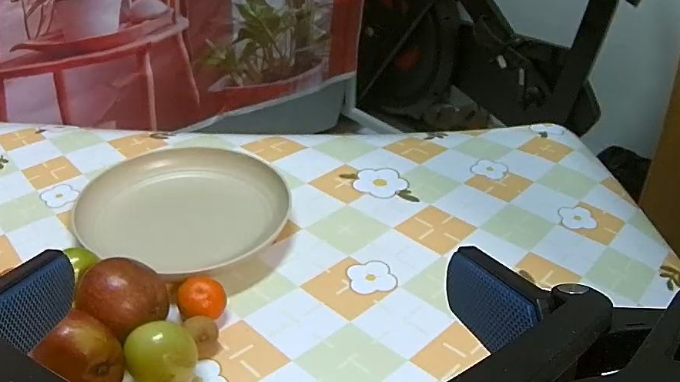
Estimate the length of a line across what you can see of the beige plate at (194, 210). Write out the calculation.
Real size ~ 19.2 cm
Opposite edges: (73, 212), (287, 212)
Size in pixels = 287 - 73 = 214 px
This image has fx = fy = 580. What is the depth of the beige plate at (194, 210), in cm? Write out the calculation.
Depth = focal length * real size / size in pixels = 580 * 19.2 / 214 = 52.0 cm
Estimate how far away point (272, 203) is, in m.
0.52
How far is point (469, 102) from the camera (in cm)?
156.4
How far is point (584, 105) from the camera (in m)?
1.15
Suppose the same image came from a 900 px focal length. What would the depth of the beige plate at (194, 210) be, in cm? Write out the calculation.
Depth = focal length * real size / size in pixels = 900 * 19.2 / 214 = 80.7 cm
